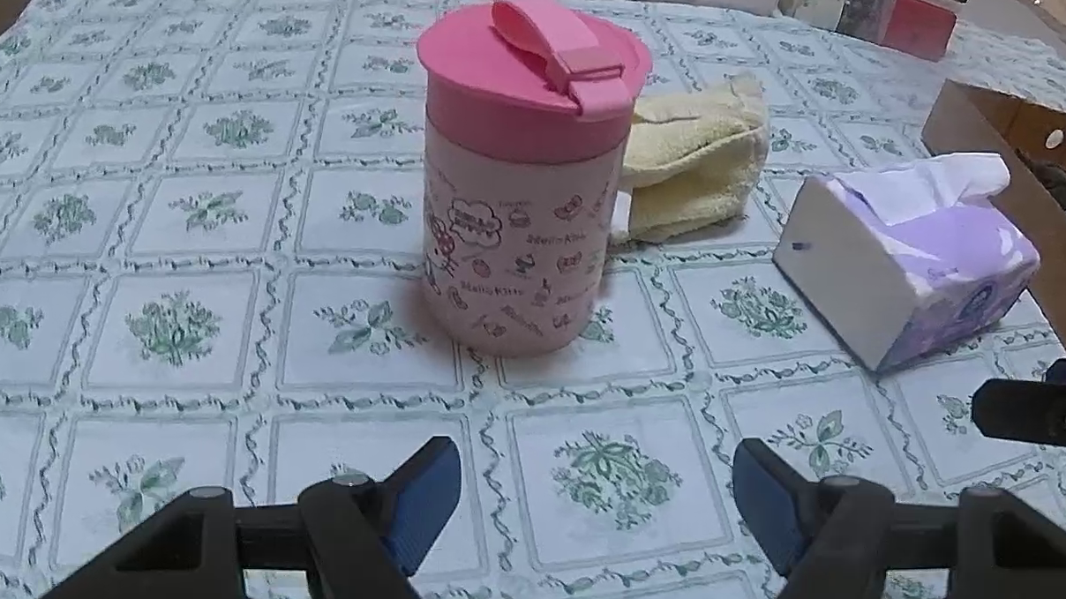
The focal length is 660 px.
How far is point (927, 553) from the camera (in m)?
0.08
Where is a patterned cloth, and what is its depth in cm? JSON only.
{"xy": [168, 191], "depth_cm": 32.3}
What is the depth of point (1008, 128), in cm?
53.8
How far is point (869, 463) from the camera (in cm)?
28.7
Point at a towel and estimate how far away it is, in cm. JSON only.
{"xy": [697, 152], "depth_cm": 34.1}
